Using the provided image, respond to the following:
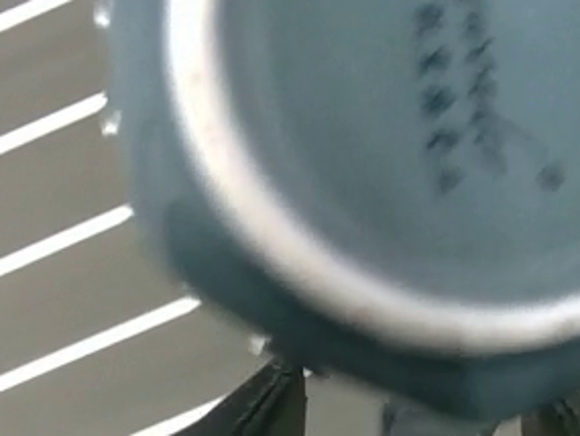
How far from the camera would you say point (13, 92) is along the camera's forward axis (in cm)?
21.9

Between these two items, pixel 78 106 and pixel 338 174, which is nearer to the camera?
pixel 338 174

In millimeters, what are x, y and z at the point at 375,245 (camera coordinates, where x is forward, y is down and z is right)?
(58, 2, 6)

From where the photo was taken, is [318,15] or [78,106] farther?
[78,106]

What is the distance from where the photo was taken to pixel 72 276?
0.725 ft

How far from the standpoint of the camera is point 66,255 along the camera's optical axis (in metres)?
0.221

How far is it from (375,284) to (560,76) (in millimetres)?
20

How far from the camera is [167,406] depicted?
0.221 metres

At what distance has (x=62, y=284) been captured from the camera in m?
0.221

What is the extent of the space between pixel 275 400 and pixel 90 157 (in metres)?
0.117

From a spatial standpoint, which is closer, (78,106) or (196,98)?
(196,98)

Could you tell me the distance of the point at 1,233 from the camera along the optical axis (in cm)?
22.2

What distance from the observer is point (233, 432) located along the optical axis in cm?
10.5

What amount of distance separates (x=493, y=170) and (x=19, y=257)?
187 millimetres

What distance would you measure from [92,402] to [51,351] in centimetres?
1.8

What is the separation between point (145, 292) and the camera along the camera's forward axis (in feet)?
0.719

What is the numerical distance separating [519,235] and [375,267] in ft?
0.036

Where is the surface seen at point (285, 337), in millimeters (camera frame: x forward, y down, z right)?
(61, 9, 0)

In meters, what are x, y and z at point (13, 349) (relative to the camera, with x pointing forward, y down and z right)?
(0.224, 0.036, -0.074)

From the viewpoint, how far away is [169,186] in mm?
59

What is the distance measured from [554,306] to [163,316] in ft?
0.566
